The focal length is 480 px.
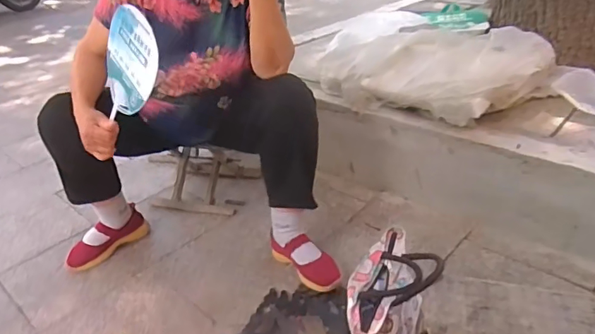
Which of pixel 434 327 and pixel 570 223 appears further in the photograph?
pixel 570 223

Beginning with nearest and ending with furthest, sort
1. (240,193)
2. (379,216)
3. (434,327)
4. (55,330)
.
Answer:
(434,327)
(55,330)
(379,216)
(240,193)

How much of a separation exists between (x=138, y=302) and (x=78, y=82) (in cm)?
52.9

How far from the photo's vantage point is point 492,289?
0.820 meters

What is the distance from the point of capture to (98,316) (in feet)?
3.592

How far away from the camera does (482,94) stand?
1172mm

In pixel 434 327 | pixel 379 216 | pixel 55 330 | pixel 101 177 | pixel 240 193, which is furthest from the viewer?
pixel 240 193

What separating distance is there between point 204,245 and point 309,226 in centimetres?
29.2

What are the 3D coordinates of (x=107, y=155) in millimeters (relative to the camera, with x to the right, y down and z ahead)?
(-391, -23, 967)

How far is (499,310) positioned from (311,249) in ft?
1.526

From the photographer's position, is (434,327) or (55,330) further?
(55,330)

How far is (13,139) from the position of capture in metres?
1.954

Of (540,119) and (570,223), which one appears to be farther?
(540,119)

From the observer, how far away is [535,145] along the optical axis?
1.152 meters

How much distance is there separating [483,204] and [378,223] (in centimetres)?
27.1

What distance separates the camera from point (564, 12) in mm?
1456

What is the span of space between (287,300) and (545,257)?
615 millimetres

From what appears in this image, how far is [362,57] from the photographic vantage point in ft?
4.364

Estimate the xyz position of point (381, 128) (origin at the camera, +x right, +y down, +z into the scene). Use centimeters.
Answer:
(23.9, -11.1, 139.2)

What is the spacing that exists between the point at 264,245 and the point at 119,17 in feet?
2.190

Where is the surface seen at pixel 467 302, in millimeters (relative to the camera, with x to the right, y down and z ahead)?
(276, 220, 799)

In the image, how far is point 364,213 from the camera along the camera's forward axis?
1.358 meters

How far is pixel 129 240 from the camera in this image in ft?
4.294
